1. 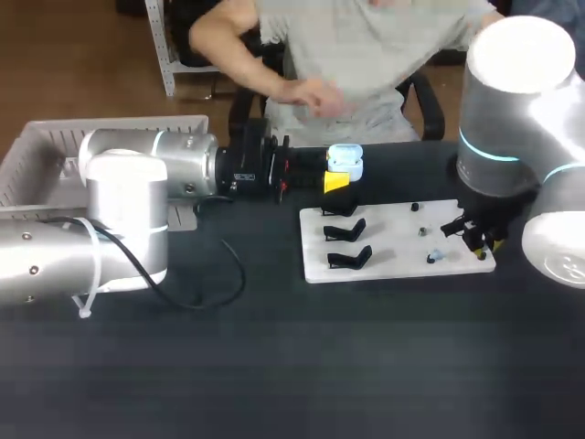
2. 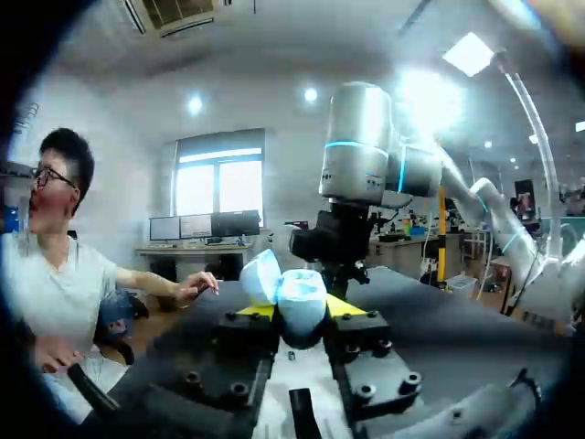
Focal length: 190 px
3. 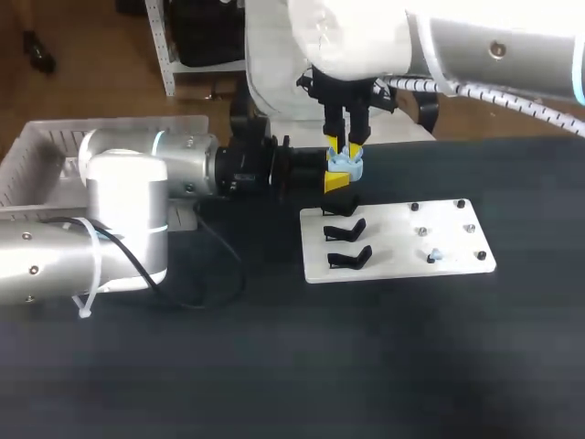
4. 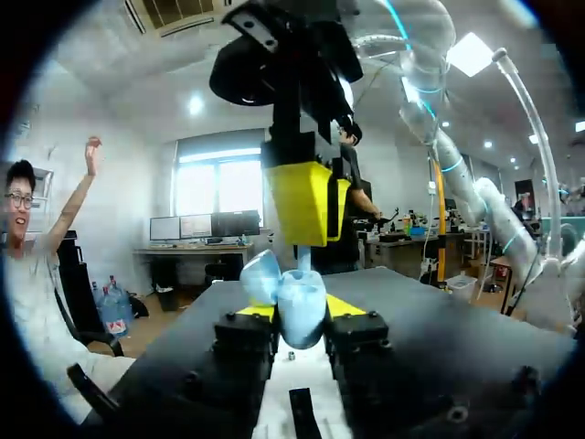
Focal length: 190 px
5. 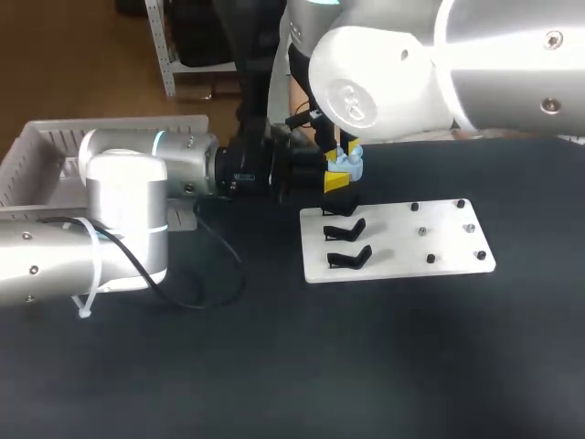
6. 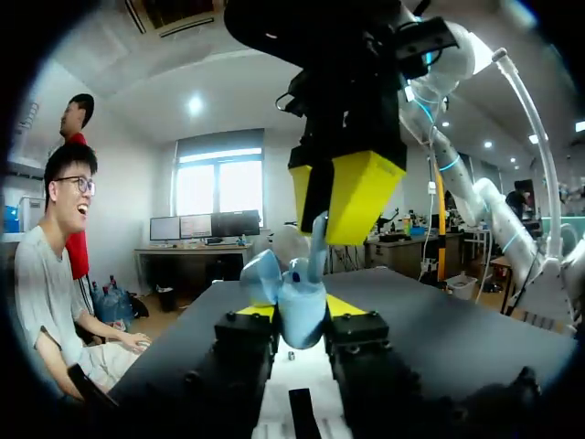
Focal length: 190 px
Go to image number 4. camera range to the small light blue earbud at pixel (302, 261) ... 10 cm
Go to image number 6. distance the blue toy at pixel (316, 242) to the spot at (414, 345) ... 29 cm
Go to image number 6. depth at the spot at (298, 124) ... 276 cm
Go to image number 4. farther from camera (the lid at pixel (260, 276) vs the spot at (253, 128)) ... the spot at (253, 128)
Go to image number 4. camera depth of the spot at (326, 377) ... 18 cm
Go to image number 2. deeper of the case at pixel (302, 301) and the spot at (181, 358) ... the spot at (181, 358)
